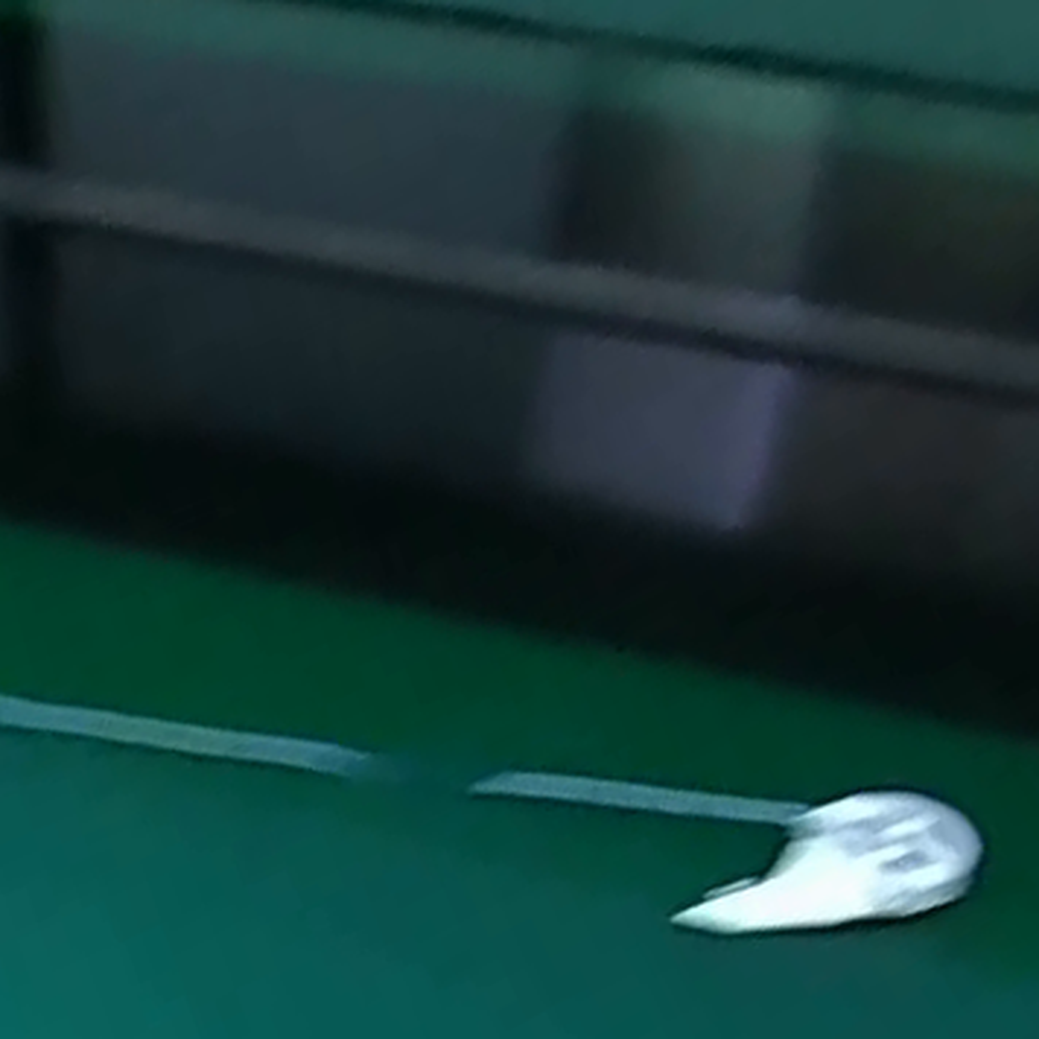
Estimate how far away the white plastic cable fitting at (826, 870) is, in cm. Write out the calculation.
Endpoints: (673, 915), (973, 881)
Real span ≈ 9.8 cm
Span in pixels = √((973 − 673)² + (915 − 881)²) = 302 px
Focal length ≈ 1700 px
Distance = focal length × real span / span in pixels = 1700 × 9.8 / 302 = 55.2 cm
